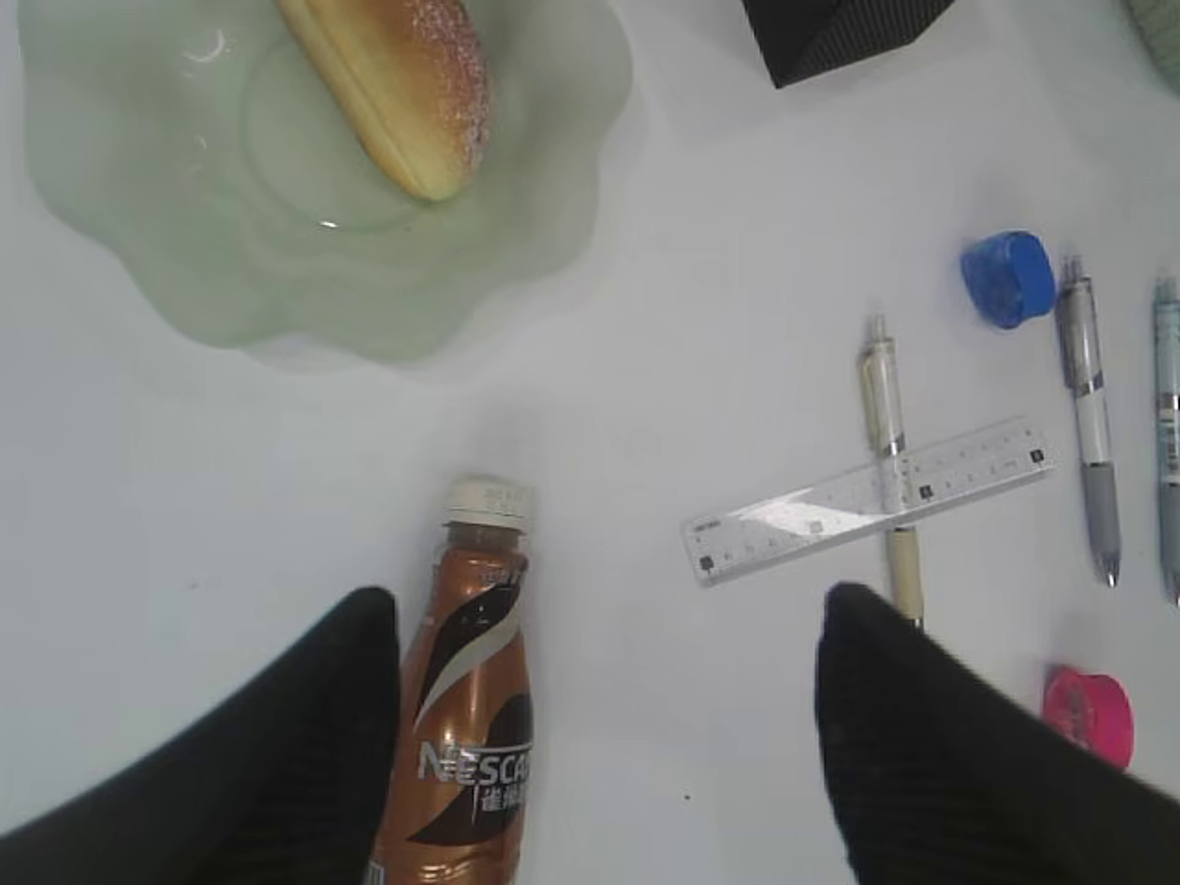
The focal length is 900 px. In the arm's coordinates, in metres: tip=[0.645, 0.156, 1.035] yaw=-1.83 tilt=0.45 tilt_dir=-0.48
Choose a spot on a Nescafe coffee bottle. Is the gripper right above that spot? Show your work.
Nescafe coffee bottle: at (465, 708)
Going straight down, the gripper lands at: (531, 527)
Offset right in the image ≈ -0.025 m
Offset up in the image ≈ -0.061 m
Image right, in the arm's axes = (cos(yaw), sin(yaw)) = (cos(-1.83), sin(-1.83)) = (-0.256, -0.967)
Image up, in the arm's axes = (-sin(yaw), cos(yaw)) = (0.967, -0.256)
Move = offset right * image right + offset up * image up = -0.025 * (-0.256, -0.967) + (-0.061) * (0.967, -0.256) = (-0.053, 0.040) m
Goal = tip + move = (0.645, 0.156) + (-0.053, 0.040) = (0.592, 0.196) m
Distance to move = sqrt((-0.053)^2 + 0.040^2) = 0.066 m
Lined up (within 0.02 m)? 0.066 >= 0.02, so no
